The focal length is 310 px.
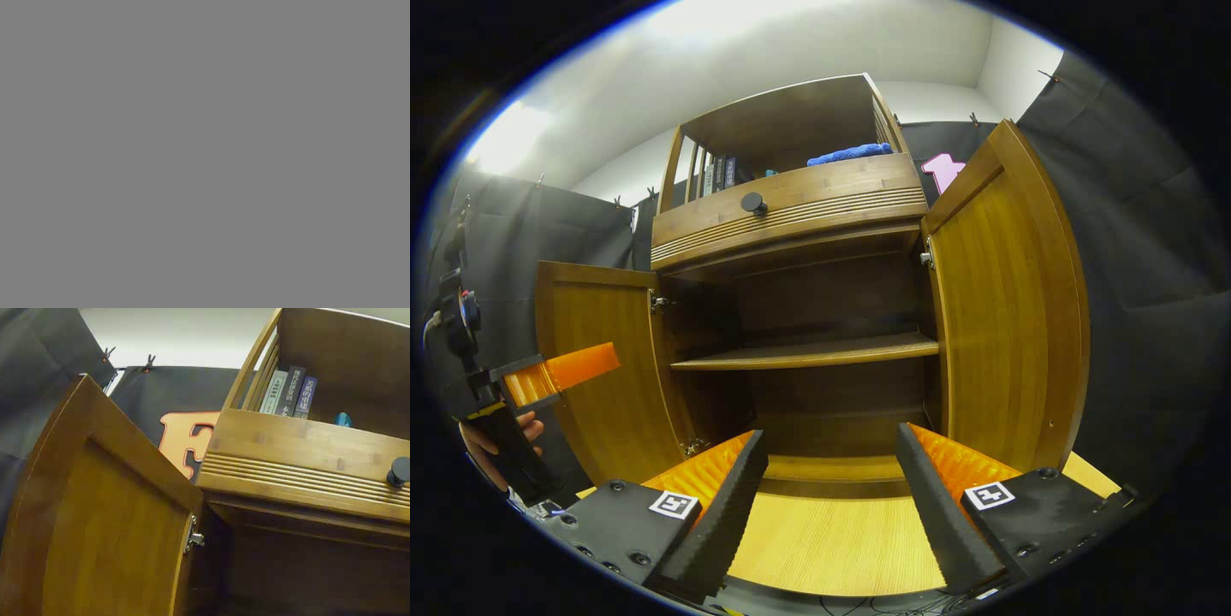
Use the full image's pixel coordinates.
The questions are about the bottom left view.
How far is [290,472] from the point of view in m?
0.42

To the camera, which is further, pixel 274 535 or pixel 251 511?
pixel 274 535

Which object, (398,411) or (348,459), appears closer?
(348,459)

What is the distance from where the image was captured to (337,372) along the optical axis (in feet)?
2.73

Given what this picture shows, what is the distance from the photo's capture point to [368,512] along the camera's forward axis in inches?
14.30

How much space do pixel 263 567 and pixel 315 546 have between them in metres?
0.14

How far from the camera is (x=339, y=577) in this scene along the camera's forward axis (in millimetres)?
625

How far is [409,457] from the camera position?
1.277 feet

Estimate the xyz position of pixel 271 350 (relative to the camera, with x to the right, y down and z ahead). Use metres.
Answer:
(0.141, -0.324, 0.742)

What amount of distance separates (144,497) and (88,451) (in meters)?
0.10

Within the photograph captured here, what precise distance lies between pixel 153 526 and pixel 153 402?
960 millimetres

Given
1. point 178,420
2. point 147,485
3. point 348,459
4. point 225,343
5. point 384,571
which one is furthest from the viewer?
point 225,343

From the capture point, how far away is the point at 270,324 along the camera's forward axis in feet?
2.18

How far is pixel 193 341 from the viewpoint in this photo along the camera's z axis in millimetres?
2127

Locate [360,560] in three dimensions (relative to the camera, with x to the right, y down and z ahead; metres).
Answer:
(0.360, 0.266, 0.627)

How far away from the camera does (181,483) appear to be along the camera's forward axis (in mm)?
401

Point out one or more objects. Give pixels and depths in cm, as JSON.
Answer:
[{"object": "shoe cabinet", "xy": [353, 602], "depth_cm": 59.3}]

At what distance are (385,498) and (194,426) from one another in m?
0.81
